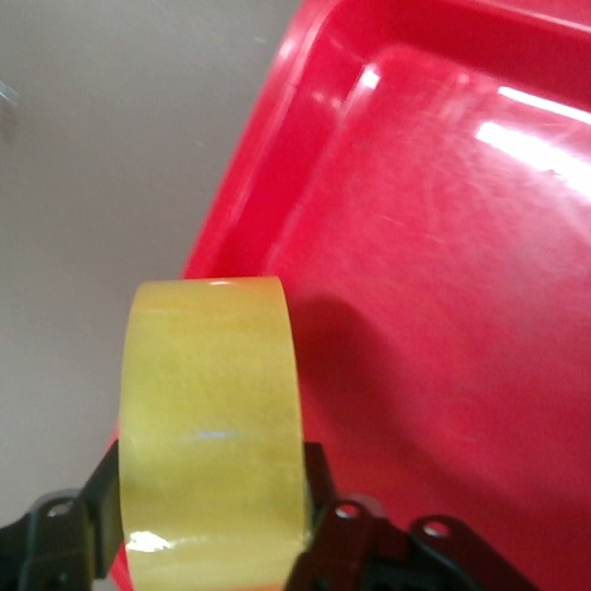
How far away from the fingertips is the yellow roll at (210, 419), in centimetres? 3.2 cm
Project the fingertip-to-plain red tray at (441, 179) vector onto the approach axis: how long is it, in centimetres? 3.3 cm
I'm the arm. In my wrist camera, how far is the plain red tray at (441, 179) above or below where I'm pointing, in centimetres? 9.9 cm up
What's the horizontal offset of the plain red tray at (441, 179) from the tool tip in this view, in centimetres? 8.3 cm to the right
